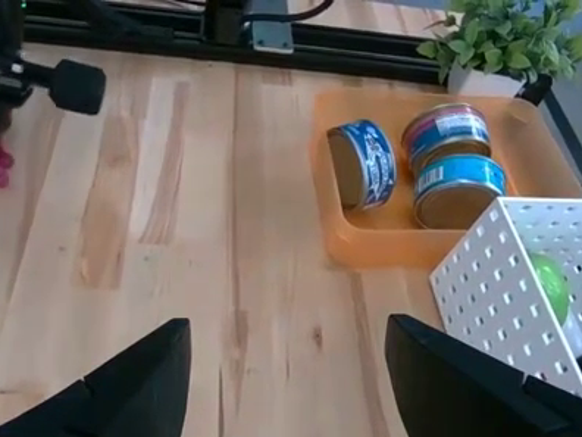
distance left right from fingers to the basket located at (581, 280)? Use m. No need to be exact. Digits only. Positive means right.
+0.30
